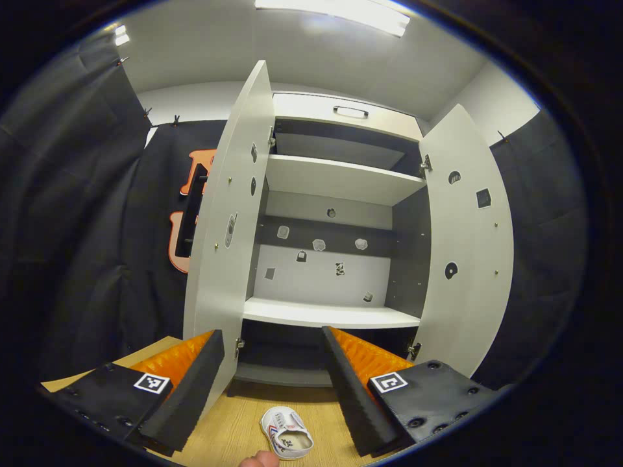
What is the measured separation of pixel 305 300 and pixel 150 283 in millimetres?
746

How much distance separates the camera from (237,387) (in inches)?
16.04

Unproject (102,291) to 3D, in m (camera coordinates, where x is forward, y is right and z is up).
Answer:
(0.489, -0.835, -0.275)

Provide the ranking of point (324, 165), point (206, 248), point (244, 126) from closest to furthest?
point (206, 248) < point (244, 126) < point (324, 165)

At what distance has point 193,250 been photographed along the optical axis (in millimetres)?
175

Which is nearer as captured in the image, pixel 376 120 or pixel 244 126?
pixel 244 126

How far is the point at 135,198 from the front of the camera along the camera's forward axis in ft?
2.22

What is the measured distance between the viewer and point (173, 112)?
3.077ft

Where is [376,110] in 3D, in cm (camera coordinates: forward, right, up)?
(56.3, 24.2, 46.3)

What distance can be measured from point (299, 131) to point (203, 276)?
590mm

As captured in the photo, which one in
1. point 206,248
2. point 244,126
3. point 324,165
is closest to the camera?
point 206,248

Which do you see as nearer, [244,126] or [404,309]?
[244,126]

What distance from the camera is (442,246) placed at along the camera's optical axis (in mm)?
428

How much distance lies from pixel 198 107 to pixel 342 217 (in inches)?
48.09

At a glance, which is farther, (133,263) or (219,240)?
(133,263)

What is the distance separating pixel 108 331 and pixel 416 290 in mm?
1214

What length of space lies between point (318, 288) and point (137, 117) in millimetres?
1249

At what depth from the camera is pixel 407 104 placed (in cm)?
148.1

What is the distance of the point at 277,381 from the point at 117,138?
117.2 centimetres

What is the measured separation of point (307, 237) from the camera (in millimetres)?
728

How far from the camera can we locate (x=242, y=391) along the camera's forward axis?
1.327 ft

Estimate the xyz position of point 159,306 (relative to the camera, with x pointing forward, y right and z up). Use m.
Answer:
(0.760, -0.727, -0.416)

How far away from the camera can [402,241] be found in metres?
0.67
